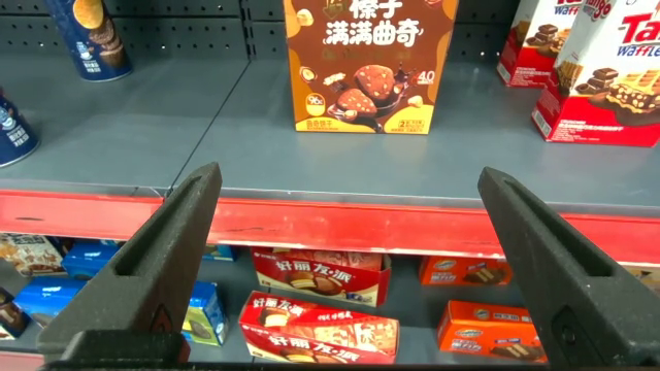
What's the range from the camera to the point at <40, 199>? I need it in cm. ~29.5 cm
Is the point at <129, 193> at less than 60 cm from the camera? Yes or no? Yes
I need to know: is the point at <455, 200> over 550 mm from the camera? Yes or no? No
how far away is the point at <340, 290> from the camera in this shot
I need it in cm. ~64.6 cm
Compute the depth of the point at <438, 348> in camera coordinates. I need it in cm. ~60.0 cm
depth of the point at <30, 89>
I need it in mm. ~445 mm
